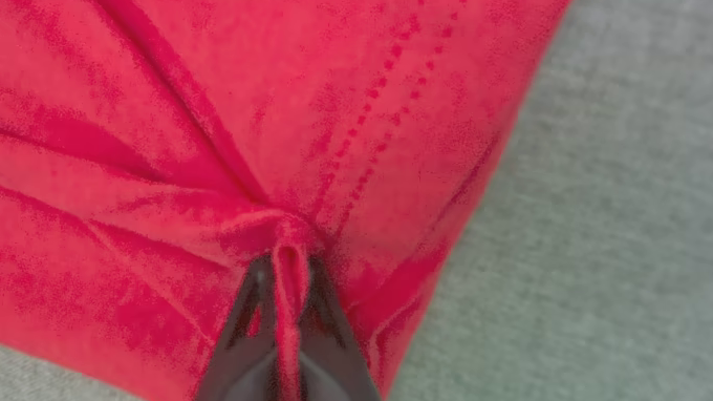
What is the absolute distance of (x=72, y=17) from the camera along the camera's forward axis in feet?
0.335

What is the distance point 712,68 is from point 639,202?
2.5cm

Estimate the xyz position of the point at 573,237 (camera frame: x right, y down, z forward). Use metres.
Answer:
(0.037, 0.007, 0.096)

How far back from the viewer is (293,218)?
0.097 metres

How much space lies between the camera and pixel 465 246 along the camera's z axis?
0.098 metres

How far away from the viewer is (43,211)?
0.347 ft

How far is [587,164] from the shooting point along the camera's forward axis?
0.096 meters

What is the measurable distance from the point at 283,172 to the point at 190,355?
0.044 meters

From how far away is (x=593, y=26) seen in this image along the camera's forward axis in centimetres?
9.5

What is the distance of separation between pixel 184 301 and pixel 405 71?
0.063m

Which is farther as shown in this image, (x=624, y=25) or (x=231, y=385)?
(x=624, y=25)

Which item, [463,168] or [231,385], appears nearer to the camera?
[231,385]

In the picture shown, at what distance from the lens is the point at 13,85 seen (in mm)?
103

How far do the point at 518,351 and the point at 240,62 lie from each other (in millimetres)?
76

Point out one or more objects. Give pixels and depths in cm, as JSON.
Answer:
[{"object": "red fabric", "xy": [31, 26], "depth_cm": 10.3}]

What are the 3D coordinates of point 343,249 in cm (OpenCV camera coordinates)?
(-0.3, 0.9, 9.9)

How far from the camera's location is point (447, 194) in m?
0.098
